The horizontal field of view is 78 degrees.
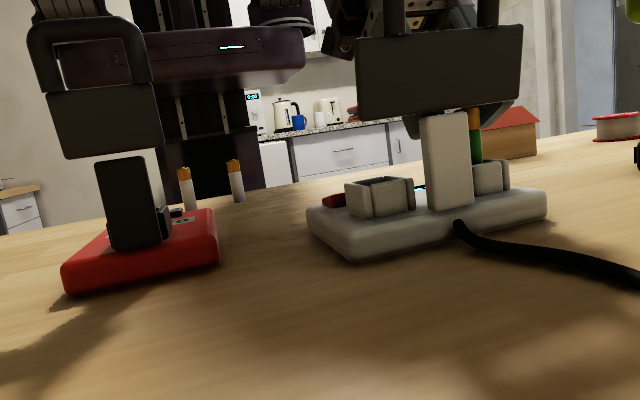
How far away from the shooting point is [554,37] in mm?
3534

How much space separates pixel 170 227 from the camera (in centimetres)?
23.7

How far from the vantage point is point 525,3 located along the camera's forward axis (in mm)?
3761

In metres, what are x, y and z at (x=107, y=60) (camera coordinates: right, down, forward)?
(-0.355, -0.233, 0.662)

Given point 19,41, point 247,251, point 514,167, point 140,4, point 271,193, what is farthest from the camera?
point 19,41

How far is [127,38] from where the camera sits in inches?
7.38

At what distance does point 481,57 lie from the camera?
193 mm

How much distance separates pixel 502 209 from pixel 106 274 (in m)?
0.211

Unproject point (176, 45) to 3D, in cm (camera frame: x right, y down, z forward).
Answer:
(-24.5, -26.3, 67.5)

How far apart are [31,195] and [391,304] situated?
3013 millimetres

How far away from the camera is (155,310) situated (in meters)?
0.175

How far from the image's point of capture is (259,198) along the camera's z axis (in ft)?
1.537

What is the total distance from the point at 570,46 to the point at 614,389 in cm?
425.4

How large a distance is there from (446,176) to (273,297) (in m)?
0.103

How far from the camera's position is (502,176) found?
224 millimetres

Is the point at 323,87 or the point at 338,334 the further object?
the point at 323,87

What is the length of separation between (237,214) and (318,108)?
8.092ft

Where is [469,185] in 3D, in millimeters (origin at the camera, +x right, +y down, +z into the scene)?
(77, -7, 203)

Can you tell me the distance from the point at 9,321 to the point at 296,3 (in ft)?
2.525

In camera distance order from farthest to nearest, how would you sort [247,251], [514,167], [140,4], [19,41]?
[19,41], [140,4], [514,167], [247,251]

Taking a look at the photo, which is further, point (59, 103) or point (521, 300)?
point (59, 103)

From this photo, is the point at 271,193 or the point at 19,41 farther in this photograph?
the point at 19,41

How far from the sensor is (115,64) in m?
0.662
